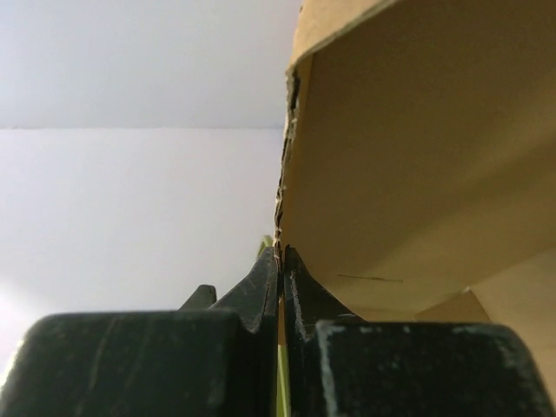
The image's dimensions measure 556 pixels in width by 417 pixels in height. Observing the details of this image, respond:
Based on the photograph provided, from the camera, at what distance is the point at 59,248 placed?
2.306 feet

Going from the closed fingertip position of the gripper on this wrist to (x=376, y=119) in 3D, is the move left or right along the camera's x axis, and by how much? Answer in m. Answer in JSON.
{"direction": "right", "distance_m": 0.038}

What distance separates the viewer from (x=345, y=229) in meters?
0.194

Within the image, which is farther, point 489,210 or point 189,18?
point 189,18

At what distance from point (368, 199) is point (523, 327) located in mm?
173

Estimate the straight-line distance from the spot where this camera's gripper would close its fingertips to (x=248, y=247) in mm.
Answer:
628

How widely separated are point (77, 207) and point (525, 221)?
792mm

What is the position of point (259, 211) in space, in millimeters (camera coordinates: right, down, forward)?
(-59, -5, 795)

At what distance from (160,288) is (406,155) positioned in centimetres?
67.0

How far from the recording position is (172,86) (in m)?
0.667

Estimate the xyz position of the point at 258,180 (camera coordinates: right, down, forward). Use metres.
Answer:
(-0.063, -0.080, 0.815)

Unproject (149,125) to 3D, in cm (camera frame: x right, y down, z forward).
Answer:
(-31.3, -20.5, 78.8)

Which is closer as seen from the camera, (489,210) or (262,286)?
(262,286)

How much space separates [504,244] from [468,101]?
0.136m

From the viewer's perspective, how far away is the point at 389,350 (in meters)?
0.032

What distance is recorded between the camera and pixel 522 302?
9.71 inches

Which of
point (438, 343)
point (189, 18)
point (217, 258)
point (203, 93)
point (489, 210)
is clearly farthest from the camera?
point (217, 258)

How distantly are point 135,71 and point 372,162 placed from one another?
0.606 m

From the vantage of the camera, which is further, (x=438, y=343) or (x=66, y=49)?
(x=66, y=49)

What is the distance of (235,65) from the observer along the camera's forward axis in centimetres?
63.0

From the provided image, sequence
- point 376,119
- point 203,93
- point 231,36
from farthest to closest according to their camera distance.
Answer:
point 203,93
point 231,36
point 376,119

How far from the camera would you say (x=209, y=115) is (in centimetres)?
77.1

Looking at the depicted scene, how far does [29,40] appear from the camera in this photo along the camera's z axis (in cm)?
53.0

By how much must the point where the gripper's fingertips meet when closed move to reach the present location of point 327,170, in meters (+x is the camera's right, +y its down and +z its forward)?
(0.021, -0.037, 0.006)

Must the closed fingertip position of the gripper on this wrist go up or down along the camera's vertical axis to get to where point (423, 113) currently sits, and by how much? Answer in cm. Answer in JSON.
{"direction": "up", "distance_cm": 5.8}

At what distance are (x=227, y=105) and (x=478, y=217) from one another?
640 mm

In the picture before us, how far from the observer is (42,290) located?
0.677 m
